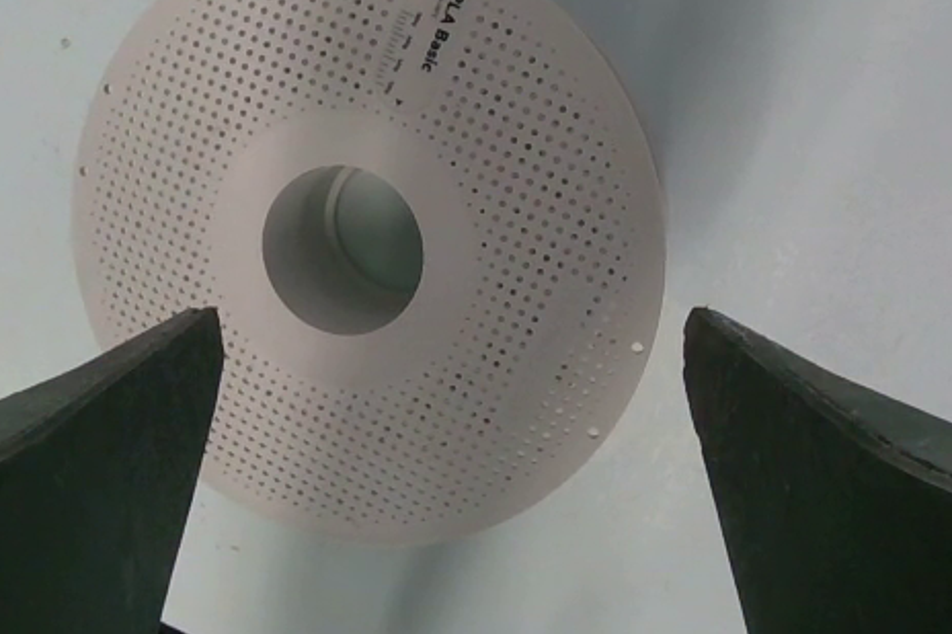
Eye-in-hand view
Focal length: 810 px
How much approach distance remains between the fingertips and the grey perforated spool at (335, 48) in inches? Moving straight along its axis, the tool tip reaches the level of the grey perforated spool after 4.5 in.
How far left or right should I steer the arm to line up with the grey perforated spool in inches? The sideways correction needed to align the end effector with the grey perforated spool is 1.4 in left.
